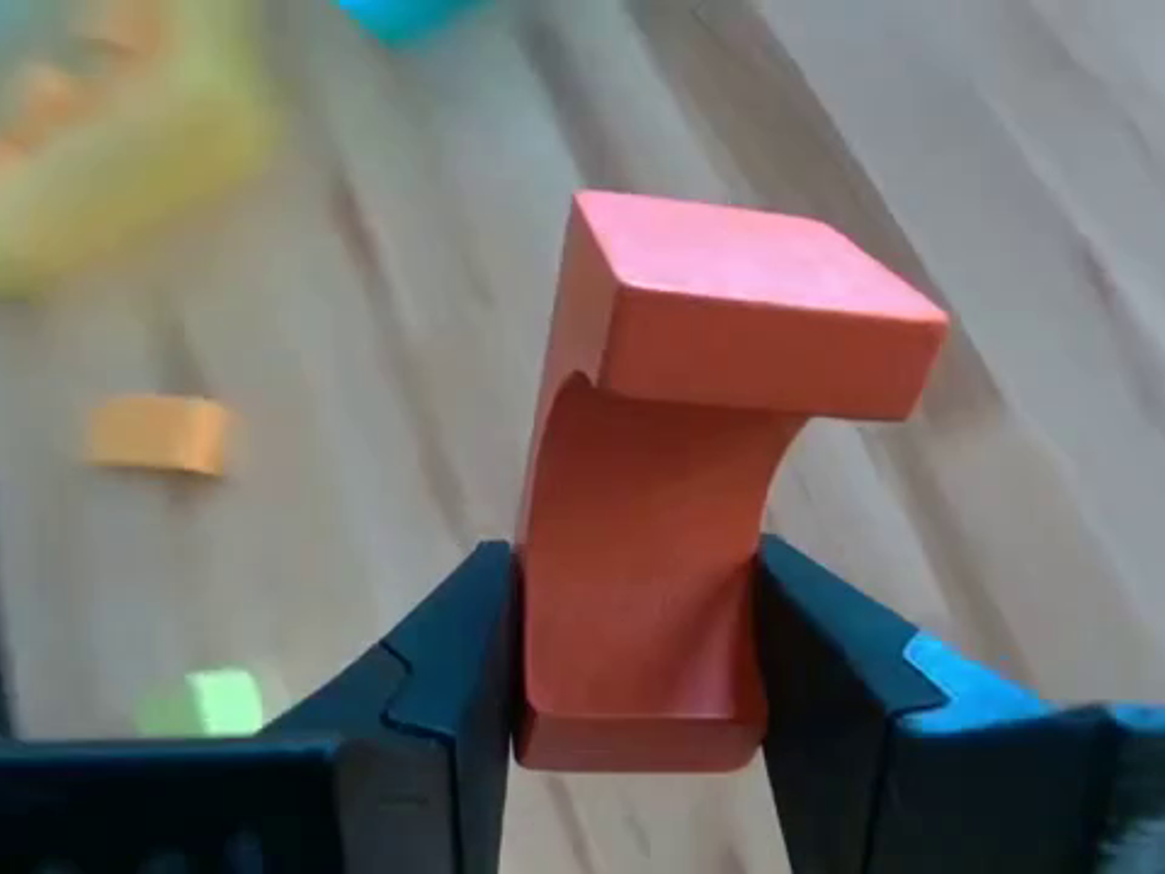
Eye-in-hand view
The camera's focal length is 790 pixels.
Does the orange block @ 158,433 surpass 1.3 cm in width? yes
